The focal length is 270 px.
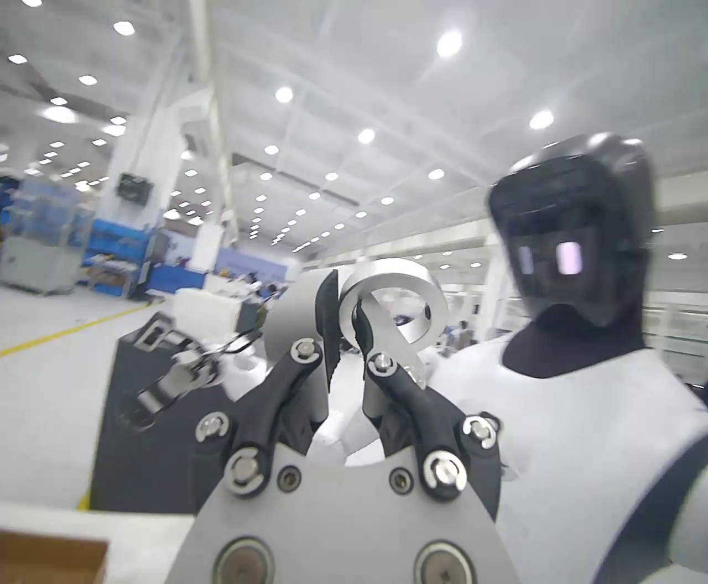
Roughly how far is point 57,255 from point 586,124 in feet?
28.155

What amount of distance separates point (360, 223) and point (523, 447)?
27.234 ft

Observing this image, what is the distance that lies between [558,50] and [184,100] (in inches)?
225.61

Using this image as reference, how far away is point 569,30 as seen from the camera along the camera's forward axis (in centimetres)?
256.2

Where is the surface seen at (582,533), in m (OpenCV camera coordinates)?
(0.198, 0.198, 0.193)

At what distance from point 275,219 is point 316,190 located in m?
1.532

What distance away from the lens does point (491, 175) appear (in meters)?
5.027

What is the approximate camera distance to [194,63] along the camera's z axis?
4.056m

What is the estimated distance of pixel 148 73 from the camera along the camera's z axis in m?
4.406

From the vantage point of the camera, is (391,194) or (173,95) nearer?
(173,95)

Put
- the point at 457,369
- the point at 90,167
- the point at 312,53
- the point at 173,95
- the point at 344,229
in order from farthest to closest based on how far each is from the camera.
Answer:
the point at 344,229
the point at 90,167
the point at 173,95
the point at 312,53
the point at 457,369

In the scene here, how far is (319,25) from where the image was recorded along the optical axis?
3332 millimetres

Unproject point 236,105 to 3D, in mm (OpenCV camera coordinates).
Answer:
(-2154, -3781, 5086)

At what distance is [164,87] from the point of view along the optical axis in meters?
4.351

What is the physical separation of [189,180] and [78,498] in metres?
7.747

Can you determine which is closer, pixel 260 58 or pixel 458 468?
pixel 458 468

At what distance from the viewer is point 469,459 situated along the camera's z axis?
6.6 centimetres

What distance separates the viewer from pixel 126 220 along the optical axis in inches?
177.25

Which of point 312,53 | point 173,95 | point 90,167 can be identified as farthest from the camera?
point 90,167

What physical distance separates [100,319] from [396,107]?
584.3 cm

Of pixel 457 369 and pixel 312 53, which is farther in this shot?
pixel 312 53

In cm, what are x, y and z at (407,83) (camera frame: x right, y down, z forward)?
(94.7, -317.4, 380.9)

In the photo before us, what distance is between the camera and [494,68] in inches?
127.92
